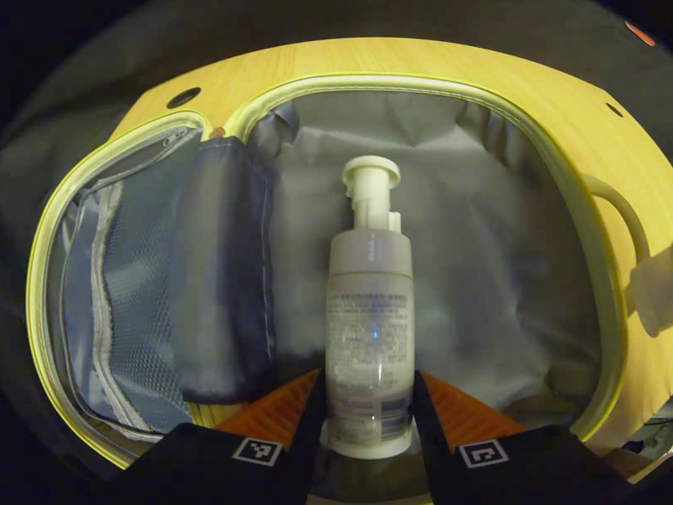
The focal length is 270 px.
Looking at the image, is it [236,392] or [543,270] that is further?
[543,270]

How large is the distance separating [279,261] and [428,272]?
0.10 m

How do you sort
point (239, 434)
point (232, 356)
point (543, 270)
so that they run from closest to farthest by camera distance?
point (239, 434) < point (232, 356) < point (543, 270)

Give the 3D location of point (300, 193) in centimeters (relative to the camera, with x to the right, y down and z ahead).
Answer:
(-2.6, -4.8, 18.6)

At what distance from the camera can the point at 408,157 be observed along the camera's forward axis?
207 mm

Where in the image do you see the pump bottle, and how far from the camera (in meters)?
(369, 330), 0.105 meters

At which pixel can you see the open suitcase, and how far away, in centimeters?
[455, 239], 18.0 centimeters

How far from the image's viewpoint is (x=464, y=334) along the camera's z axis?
0.497 feet

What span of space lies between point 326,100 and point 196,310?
184 mm

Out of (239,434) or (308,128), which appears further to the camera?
(308,128)

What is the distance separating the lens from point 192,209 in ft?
0.39

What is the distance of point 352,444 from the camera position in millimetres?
93

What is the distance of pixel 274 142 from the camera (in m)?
0.18

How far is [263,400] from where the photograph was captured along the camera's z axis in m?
0.10

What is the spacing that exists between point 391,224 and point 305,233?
0.07 metres

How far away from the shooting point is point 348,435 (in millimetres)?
96

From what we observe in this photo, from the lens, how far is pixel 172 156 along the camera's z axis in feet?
0.54

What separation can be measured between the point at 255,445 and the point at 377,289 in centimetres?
8.6

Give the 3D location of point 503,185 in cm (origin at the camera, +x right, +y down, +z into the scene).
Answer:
(13.4, -6.5, 17.9)
